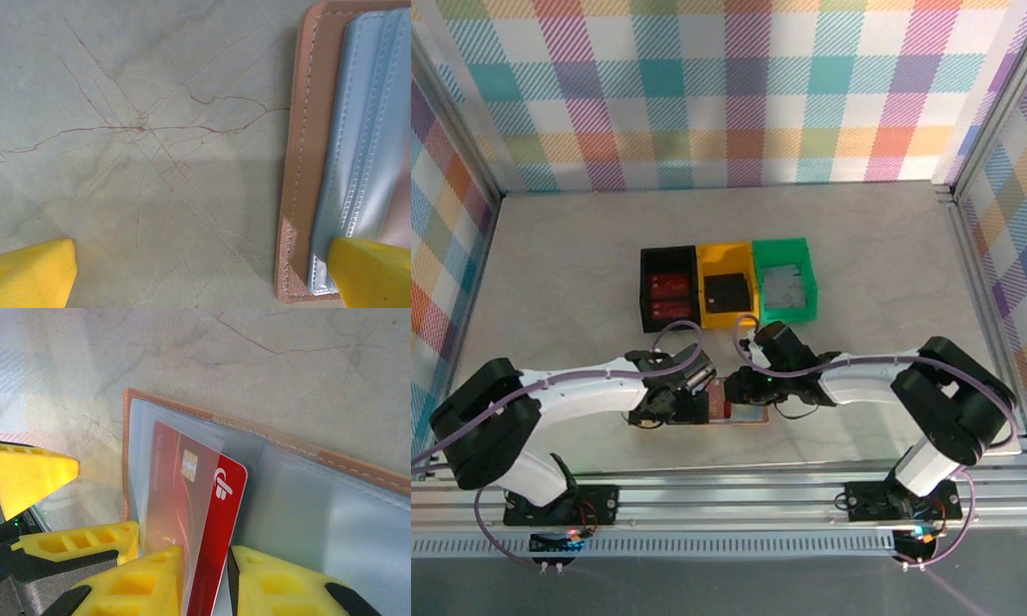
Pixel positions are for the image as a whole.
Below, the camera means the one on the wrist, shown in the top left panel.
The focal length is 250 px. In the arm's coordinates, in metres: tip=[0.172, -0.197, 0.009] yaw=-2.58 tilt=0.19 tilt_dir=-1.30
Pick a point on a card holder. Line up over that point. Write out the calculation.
Card holder: pixel (346, 147)
Spot straight below the gripper: (203, 247)
Error right in the picture ≈ 0.042 m
Error up in the picture ≈ 0.041 m
Picture right, in the arm's axes = (cos(yaw), sin(yaw)) = (cos(-2.58), sin(-2.58)) = (-0.846, -0.533)
Picture up, in the arm's axes = (-sin(yaw), cos(yaw)) = (0.533, -0.846)
Move = error right · picture right + error up · picture up = 0.042 · (-0.846, -0.533) + 0.041 · (0.533, -0.846) = (-0.014, -0.057) m
New position = tip + move = (0.172, -0.197) + (-0.014, -0.057) = (0.158, -0.254) m
Distance to move = √((-0.014)² + (-0.057)²) = 0.059 m
Lined up before the move (within 0.02 m)? 0.059 ≥ 0.02, so no
